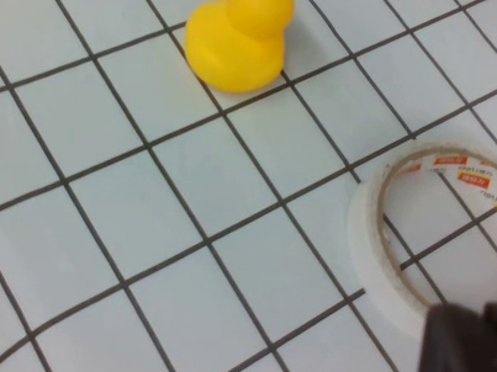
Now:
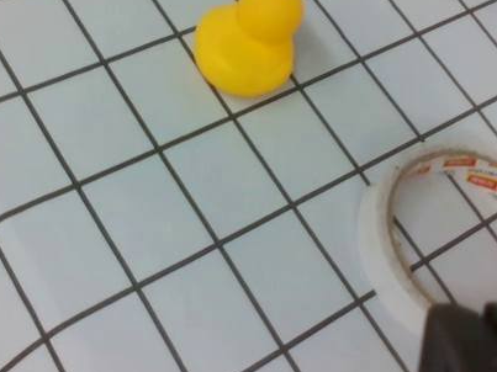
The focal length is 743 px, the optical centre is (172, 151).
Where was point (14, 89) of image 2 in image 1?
[1, 83]
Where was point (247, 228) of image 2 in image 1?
[236, 225]
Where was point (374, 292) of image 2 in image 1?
[363, 290]
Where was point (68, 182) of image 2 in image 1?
[55, 179]
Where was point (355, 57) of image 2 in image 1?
[347, 53]
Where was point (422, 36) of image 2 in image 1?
[414, 33]
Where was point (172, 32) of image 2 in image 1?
[162, 27]
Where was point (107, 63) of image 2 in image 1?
[96, 58]
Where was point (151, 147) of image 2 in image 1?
[140, 143]
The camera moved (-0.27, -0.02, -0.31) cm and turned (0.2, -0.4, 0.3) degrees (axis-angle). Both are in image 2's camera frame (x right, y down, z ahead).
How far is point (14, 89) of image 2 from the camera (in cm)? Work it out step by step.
Match in image 1: (1, 83)
Lens distortion: small
Corrected for the turn = (1, 83) rotated by (-0.2, 0.4, -0.3) degrees = (6, 87)
Disparity in x = 6 − 14 = -8 px, too small to triangulate
Estimated depth ≈ 32.0 cm
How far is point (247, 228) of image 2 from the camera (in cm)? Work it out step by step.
Match in image 1: (236, 225)
Lens distortion: small
Corrected for the turn = (236, 225) rotated by (-0.2, 0.4, -0.3) degrees = (242, 227)
Disparity in x = 242 − 247 = -5 px, too small to triangulate
Estimated depth ≈ 31.3 cm
